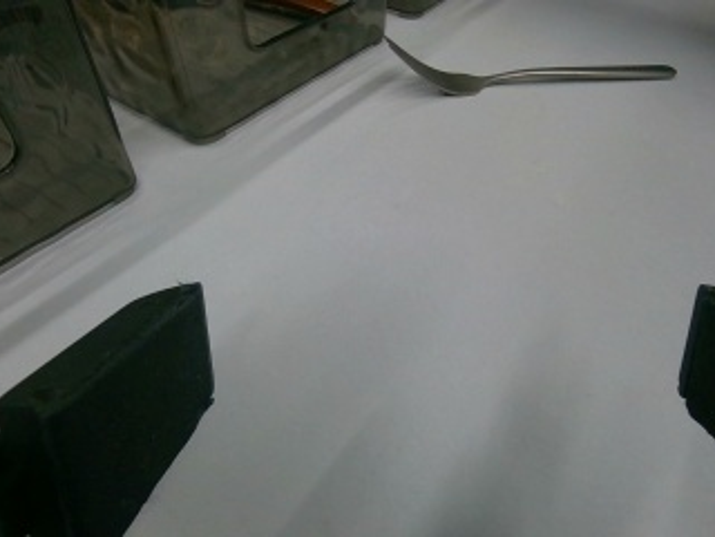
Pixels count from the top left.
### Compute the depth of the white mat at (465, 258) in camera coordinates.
The white mat at (465, 258) lies at roughly 185mm from the camera.

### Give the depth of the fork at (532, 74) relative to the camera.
Looking through the camera, the fork at (532, 74) is about 275mm away.

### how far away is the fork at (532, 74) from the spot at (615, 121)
The estimated distance from the fork at (532, 74) to the spot at (615, 121) is 56mm.

